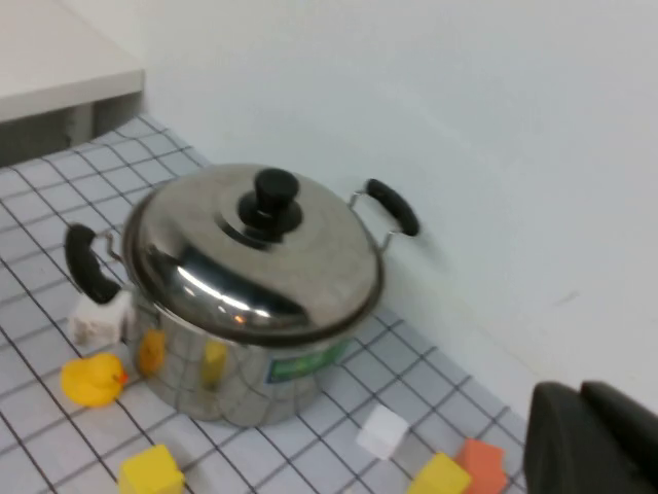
The surface at x=569, y=475 and the surface at x=642, y=331: which of them is farther from the lens?
the surface at x=642, y=331
I want to know how far the pot @ x=248, y=376 is from the camera. [m]
0.495 m
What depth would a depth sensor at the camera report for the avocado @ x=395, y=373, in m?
no avocado visible
What is the depth value of the surface at x=633, y=392, in m?
0.570 m
